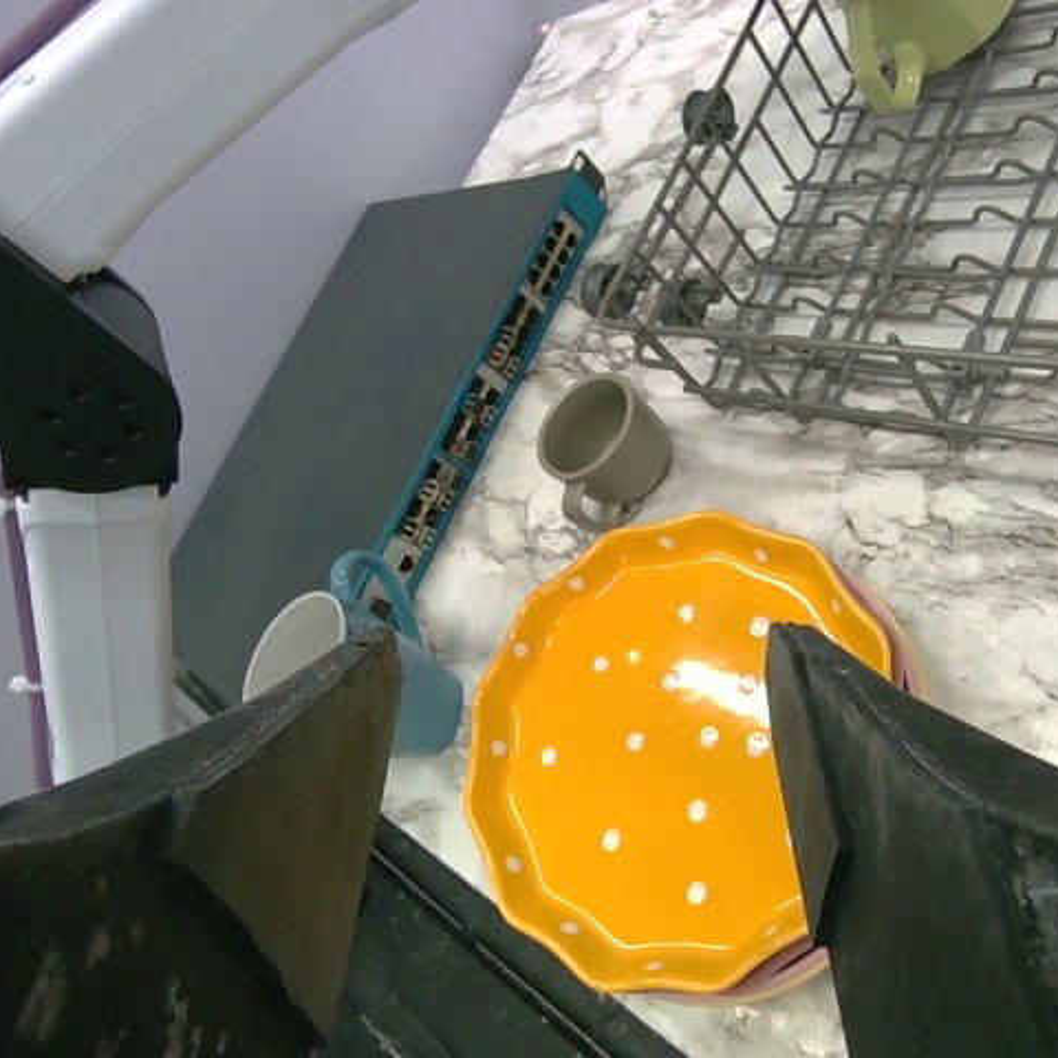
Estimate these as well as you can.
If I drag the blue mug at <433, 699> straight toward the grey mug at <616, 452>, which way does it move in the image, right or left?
Right.

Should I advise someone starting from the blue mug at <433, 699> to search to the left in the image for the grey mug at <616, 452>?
No.

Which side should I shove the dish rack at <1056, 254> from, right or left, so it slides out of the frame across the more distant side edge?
Right.

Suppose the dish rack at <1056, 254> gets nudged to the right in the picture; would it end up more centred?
No.

